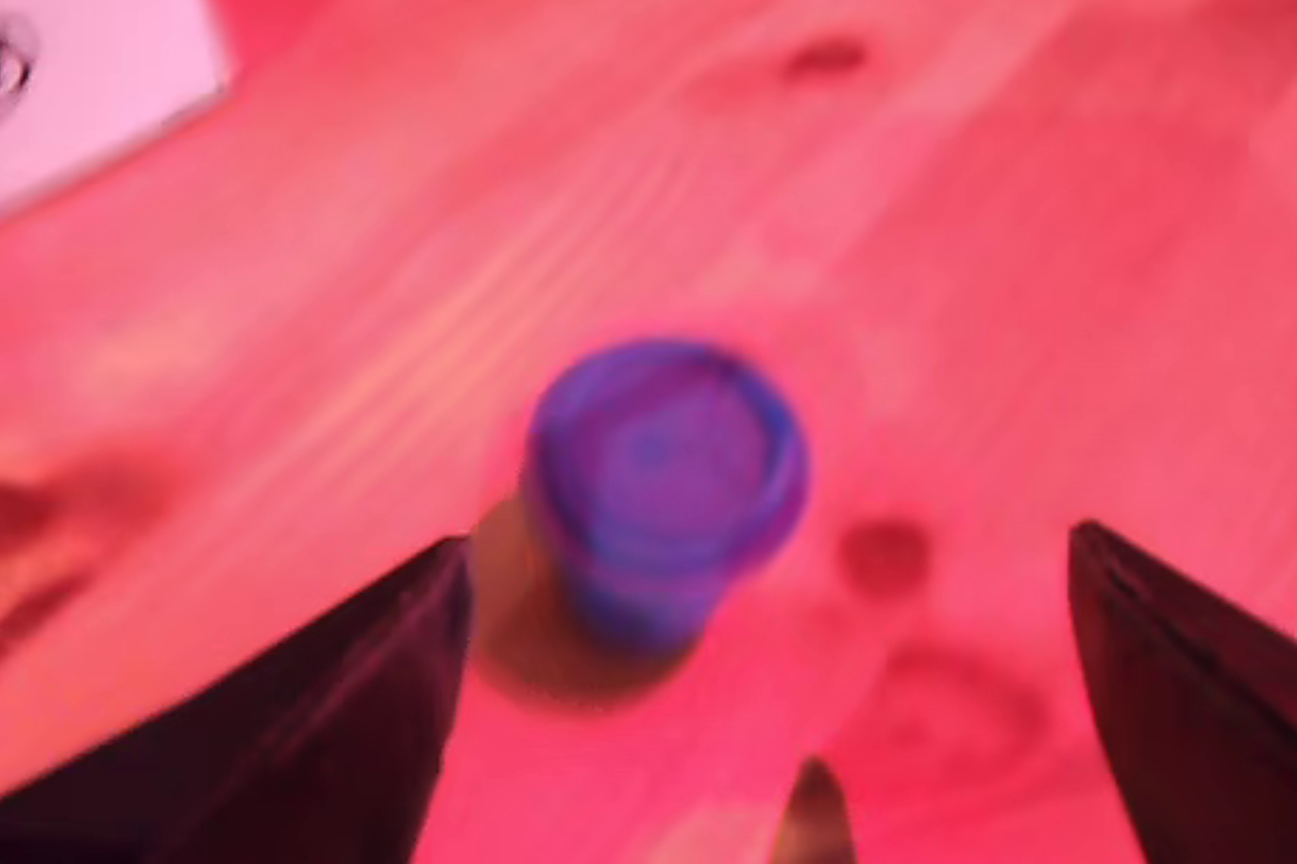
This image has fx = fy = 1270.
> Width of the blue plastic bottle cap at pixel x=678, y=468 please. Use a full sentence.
For the blue plastic bottle cap at pixel x=678, y=468, the width is 33 mm.
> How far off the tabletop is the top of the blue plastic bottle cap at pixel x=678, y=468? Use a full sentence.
Measured up from the tabletop, the highest point of the blue plastic bottle cap at pixel x=678, y=468 is at 42 mm.
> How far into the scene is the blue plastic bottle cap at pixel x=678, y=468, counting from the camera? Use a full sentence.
Measured from the camera, the blue plastic bottle cap at pixel x=678, y=468 is 154 mm away.
